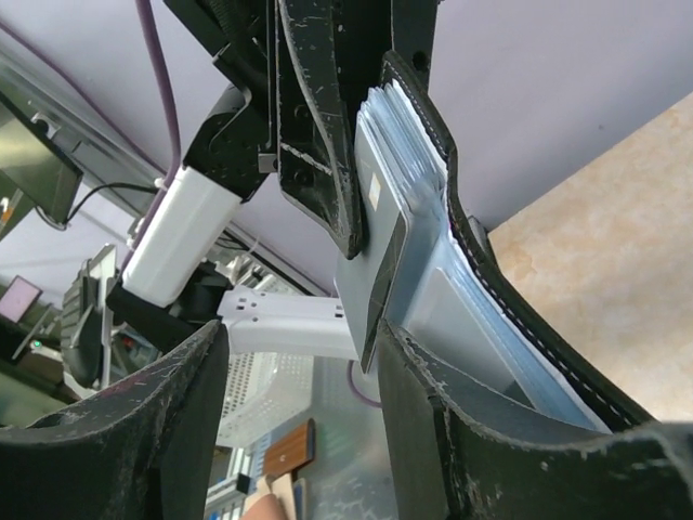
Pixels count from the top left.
Euclidean the surface at (556, 178)–the surface at (662, 293) - 299 mm
range to the surface at (115, 496) - 58 mm
nearest to cam (the surface at (434, 169)|the surface at (454, 93)) - the surface at (434, 169)
deeper object, the surface at (556, 178) vs the surface at (670, 332) - the surface at (556, 178)
lens-to-surface at (201, 118) distance - 666 mm
the surface at (662, 293) camera depth - 464 mm
the surface at (201, 118) / the surface at (670, 332) distance - 614 mm
range the surface at (115, 496) to the surface at (434, 169) - 115 mm
